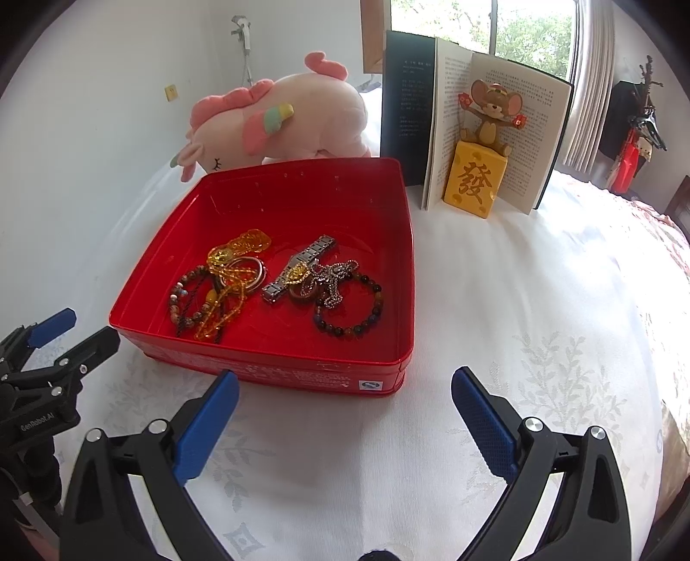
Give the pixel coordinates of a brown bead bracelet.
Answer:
[183,302]

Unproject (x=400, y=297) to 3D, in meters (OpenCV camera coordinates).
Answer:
(0.046, 0.003, 0.215)

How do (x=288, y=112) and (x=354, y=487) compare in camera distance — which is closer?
(x=354, y=487)

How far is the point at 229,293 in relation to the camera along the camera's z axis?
24.3 centimetres

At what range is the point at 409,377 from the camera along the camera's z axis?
0.189 metres

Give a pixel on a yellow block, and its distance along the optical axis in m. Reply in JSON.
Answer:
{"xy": [474, 177], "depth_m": 0.270}

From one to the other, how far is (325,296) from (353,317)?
32mm

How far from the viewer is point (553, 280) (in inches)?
8.99

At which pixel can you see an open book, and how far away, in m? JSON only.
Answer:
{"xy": [474, 125], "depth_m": 0.241}

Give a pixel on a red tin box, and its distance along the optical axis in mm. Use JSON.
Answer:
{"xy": [267, 367], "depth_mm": 153}

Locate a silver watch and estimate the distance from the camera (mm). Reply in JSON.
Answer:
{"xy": [311, 253], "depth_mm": 260}

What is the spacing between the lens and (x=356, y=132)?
13.17 inches

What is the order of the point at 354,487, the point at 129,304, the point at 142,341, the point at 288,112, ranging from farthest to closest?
1. the point at 288,112
2. the point at 129,304
3. the point at 142,341
4. the point at 354,487

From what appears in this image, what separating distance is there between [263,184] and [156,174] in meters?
0.468

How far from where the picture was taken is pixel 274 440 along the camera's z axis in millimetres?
168

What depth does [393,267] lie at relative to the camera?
25.0cm

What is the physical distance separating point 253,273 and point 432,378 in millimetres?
194

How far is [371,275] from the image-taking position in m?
0.250

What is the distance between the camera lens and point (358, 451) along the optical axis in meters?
0.161

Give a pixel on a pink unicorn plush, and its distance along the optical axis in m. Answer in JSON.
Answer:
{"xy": [280, 121], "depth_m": 0.282}

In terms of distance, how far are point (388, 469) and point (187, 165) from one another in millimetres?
423

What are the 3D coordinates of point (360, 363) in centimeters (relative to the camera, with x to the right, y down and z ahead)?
(0.8, 3.5, 13.2)

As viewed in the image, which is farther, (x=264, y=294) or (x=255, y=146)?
(x=255, y=146)
